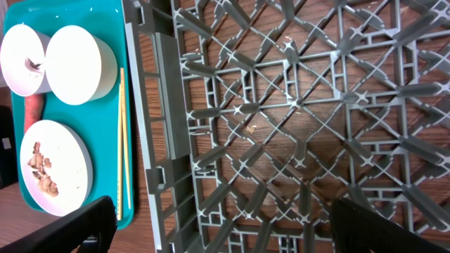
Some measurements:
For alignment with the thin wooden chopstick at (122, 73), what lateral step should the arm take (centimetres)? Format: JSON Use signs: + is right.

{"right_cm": -16.4}

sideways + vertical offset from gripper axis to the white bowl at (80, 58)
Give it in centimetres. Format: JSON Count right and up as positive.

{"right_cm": -21.8, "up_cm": 2.1}

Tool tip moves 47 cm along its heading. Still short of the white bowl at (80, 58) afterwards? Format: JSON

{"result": false}

